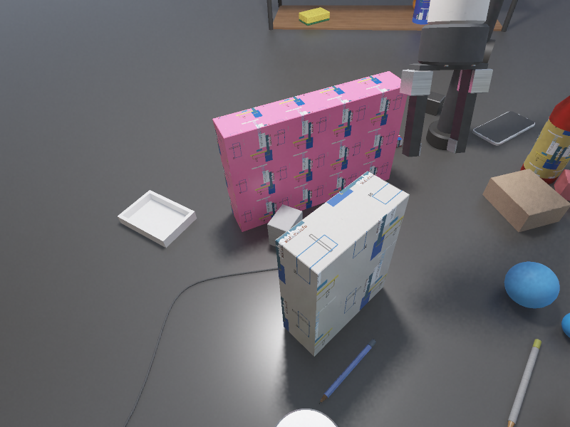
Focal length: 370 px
(1) Where along the depth axis is the phone seen at (503, 128), counting from the camera in centimetres? No need to be exact. Digits only.
Solution: 84
(2) Tell me the distance from the viewpoint to the tray seen at (157, 218). Answer in centimetres. No need to be exact. Digits only.
Solution: 70
(3) How far is the spot at pixel (241, 141) from where the picture was taken in centimetres? No need to be exact. Digits only.
Solution: 53
(4) Compared with the spot at pixel (315, 419), is the ball seen at (531, 285) closer to the camera? (Y/N)
Solution: N
(5) What is the distance between the tray seen at (157, 218) and the phone seen at (503, 128), measured point to point in centimetres? No need to be exact. Digits only.
Solution: 78
(6) Please tell me the depth of the spot at pixel (276, 194) as seen from the camera. Answer in centimetres. No need to be exact. Digits only.
Solution: 64
(7) In the actual world, the spot at pixel (276, 194) is how far from the ball seen at (531, 285) in centimetres? No need to be exact. Digits only.
Solution: 40
(8) The spot at pixel (283, 152) — depth in centimetres? No need to be exact. Digits only.
Solution: 58
